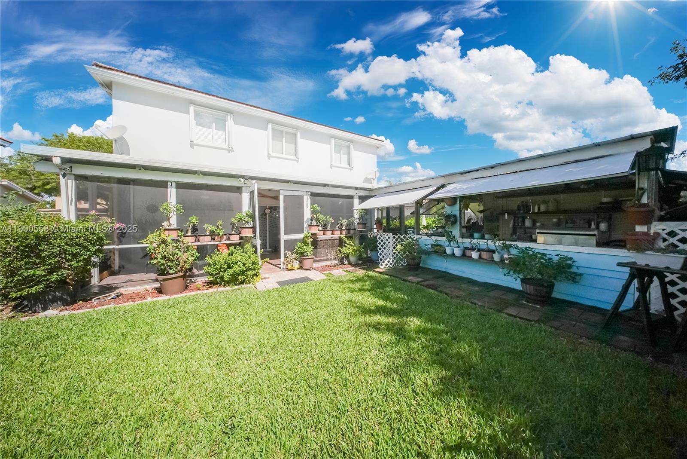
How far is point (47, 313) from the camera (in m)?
2.65
